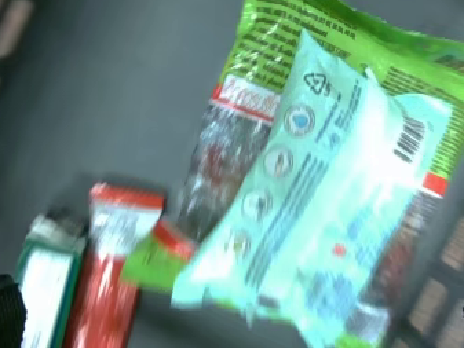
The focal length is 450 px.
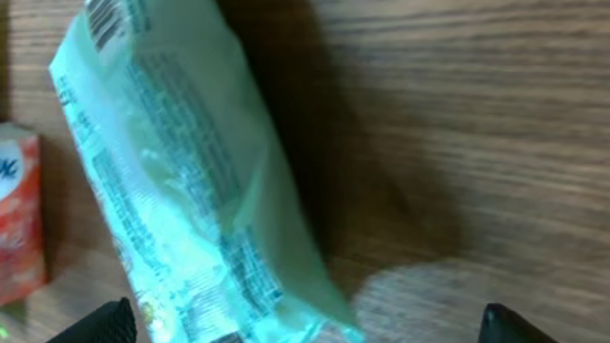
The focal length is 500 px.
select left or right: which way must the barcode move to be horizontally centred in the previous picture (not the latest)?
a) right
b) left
b)

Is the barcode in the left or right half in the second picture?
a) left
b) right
a)

